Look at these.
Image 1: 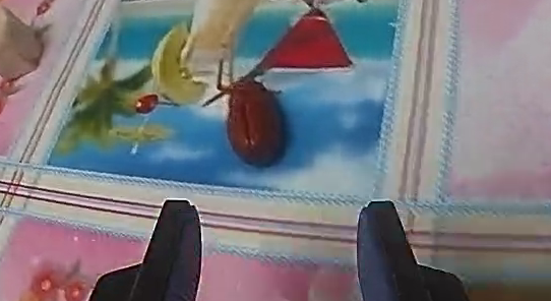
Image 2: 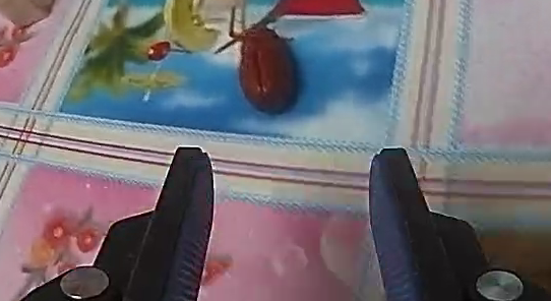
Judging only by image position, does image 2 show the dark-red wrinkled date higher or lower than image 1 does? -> higher
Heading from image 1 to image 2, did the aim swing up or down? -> down
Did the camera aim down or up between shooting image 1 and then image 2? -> down
